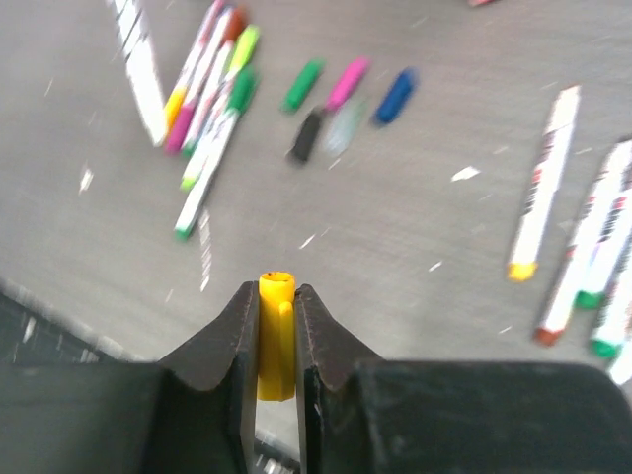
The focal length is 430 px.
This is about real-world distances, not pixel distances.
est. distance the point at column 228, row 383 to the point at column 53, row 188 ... 13.1 inches
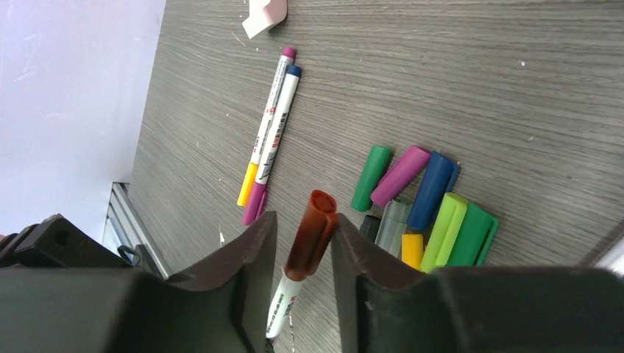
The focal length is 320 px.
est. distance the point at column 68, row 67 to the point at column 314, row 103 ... 19.2 inches
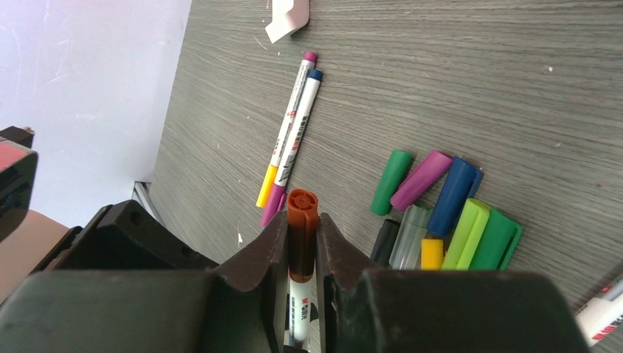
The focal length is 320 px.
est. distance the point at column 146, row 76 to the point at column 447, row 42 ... 21.8 inches
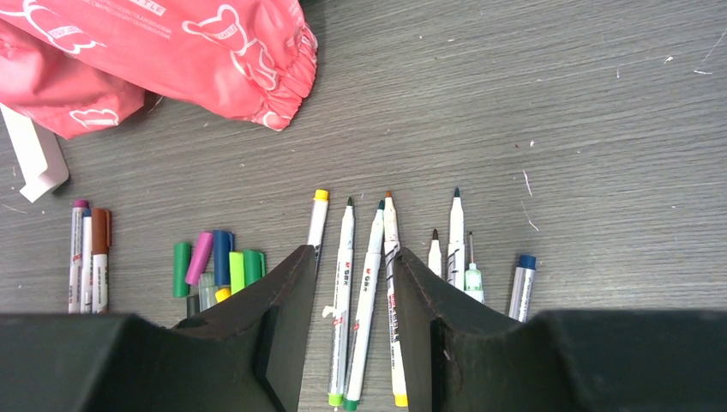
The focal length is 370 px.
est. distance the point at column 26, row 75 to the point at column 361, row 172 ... 9.0 inches
